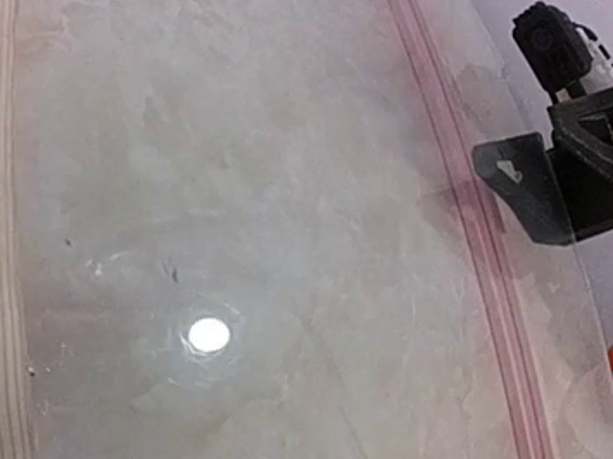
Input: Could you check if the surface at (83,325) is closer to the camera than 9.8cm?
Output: Nope
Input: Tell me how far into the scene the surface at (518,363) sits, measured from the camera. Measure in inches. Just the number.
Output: 14.9
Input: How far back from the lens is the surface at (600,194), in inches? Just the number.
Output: 13.2
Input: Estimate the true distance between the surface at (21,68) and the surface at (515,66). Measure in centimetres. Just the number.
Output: 66.3
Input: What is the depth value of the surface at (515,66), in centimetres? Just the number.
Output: 71.1
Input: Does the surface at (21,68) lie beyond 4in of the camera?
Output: Yep
